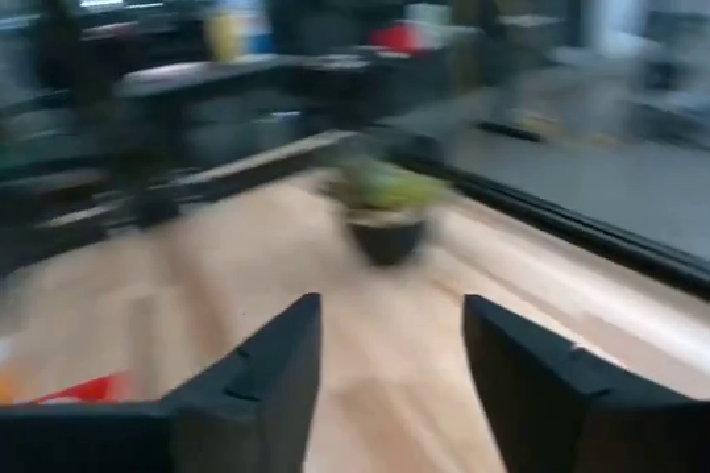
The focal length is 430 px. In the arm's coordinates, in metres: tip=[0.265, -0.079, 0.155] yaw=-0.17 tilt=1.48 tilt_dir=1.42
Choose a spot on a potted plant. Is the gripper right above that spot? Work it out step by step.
Potted plant: pixel (386, 195)
Spot straight below the gripper: below the picture
Offset right in the picture ≈ -0.003 m
Offset up in the picture ≈ 0.301 m
Picture right, in the arm's axes = (cos(yaw), sin(yaw)) = (cos(-0.17), sin(-0.17)) = (0.986, -0.169)
Picture up, in the arm's axes = (-sin(yaw), cos(yaw)) = (0.169, 0.986)
Move = offset right * picture right + offset up * picture up = -0.003 * (0.986, -0.169) + 0.301 * (0.169, 0.986) = (0.048, 0.297) m
Target = tip + move = (0.265, -0.079) + (0.048, 0.297) = (0.313, 0.218) m
Length of the move = sqrt(0.048^2 + 0.297^2) = 0.301 m
Lined up (within 0.02 m)? 0.301 >= 0.02, so no
